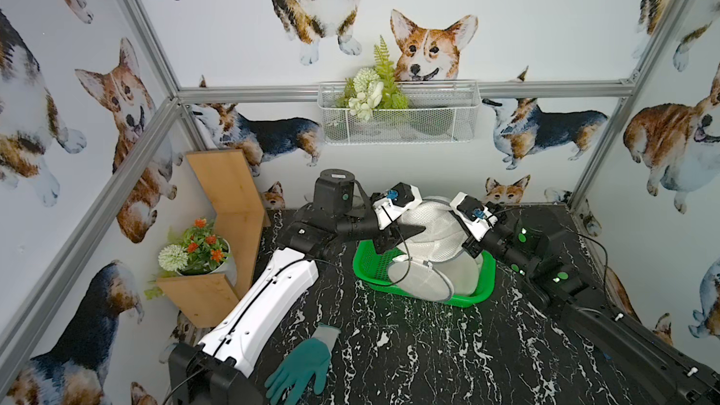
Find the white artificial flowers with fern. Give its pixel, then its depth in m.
(369, 90), 0.807 m
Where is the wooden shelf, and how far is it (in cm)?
(229, 185), 105.0 cm
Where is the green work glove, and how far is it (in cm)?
(307, 357), 91.1 cm
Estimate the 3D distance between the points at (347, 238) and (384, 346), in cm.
40.9
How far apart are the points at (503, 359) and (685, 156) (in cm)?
63.3
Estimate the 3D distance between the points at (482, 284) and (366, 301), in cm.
32.6
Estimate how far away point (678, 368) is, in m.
0.442
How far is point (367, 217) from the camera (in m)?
0.640
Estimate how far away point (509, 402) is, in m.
0.837
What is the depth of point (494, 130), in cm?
106.6
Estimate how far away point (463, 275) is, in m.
1.015
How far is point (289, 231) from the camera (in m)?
0.565
